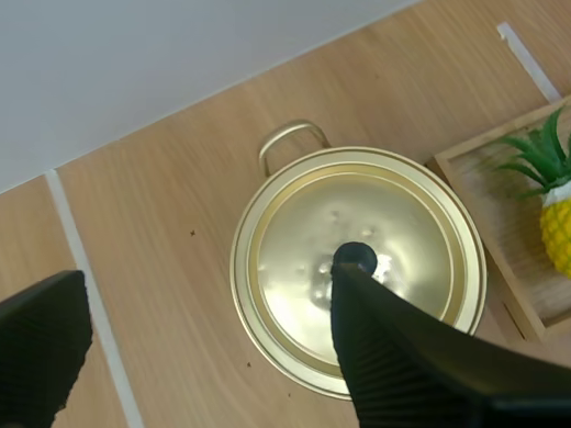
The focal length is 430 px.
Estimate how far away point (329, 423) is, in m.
0.33
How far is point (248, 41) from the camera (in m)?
0.36
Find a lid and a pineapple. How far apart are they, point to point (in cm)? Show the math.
Lid: at (383, 215), depth ~ 29.6 cm
Pineapple: at (570, 227), depth ~ 29.5 cm
Offset across the image ~ 13.1 cm
Depth offset = 29.6 - 29.5 = 0.1 cm
Distance = sqrt(offset across the image**2 + depth offset**2) = sqrt(13.1**2 + 0.1**2) = 13.1 cm
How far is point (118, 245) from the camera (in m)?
0.39
